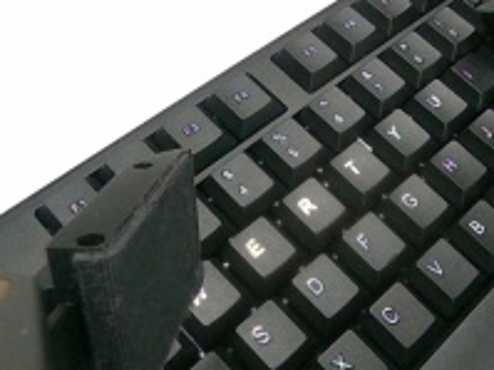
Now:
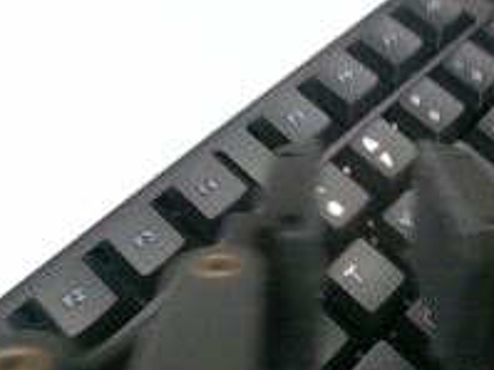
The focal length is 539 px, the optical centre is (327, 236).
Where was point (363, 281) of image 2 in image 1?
[358, 171]
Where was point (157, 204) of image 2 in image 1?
[200, 107]
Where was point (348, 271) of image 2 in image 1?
[347, 164]
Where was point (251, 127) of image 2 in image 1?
[275, 59]
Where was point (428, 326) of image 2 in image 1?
[405, 205]
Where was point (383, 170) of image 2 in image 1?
[377, 94]
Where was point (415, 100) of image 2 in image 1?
[404, 46]
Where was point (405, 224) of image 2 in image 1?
[392, 134]
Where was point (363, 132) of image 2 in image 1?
[362, 67]
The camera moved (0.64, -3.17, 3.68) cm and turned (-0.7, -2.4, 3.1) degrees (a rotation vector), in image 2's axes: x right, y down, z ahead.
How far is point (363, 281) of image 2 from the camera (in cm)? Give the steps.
Same point in image 1: (358, 171)
Lens distortion: small
Corrected for the turn = (358, 171) rotated by (0.7, 2.4, -3.1) degrees = (377, 162)
Disparity in y = 162 − 281 = -119 px
Pixels from centre = 162 − 236 = -74 px
Depth = (focal length × move down − pixels from centre × move ahead) / disparity = (539 × (-3.17) − (-74) × 3.68) / (-119) = (-1708.63 − (-272.32)) / (-119) = -1436.31 / (-119) = 12.1 cm
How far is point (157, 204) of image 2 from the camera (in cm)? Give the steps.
Same point in image 1: (200, 107)
Lens distortion: small
Corrected for the turn = (200, 107) rotated by (0.7, 2.4, -3.1) degrees = (216, 108)
Disparity in y = 108 − 204 = -96 px
Pixels from centre = 108 − 236 = -128 px
Depth = (focal length × move down − pixels from centre × move ahead) / disparity = (539 × (-3.17) − (-128) × 3.68) / (-96) = (-1708.63 − (-471.04)) / (-96) = -1237.59 / (-96) = 12.9 cm
